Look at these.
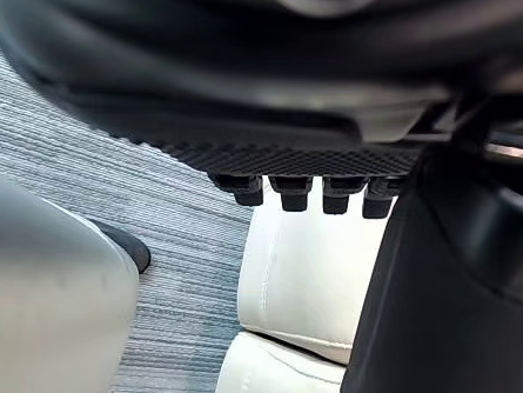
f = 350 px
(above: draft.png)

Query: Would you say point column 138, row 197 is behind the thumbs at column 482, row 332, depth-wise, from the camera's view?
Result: yes
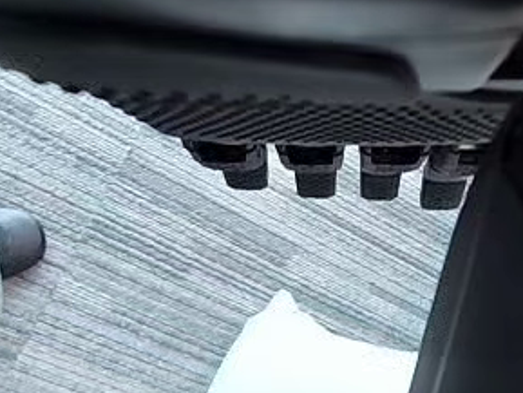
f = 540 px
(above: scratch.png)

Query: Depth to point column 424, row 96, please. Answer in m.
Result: Maybe 0.056 m.
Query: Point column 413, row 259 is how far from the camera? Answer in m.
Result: Around 0.639 m.
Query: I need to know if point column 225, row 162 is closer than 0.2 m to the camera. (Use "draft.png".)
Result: yes
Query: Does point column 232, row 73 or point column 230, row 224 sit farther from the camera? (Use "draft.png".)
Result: Point column 230, row 224 sits farther back.
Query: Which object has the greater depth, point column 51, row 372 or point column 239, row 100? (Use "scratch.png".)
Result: The farther one is point column 51, row 372.
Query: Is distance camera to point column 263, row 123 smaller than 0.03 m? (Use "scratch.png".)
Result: no
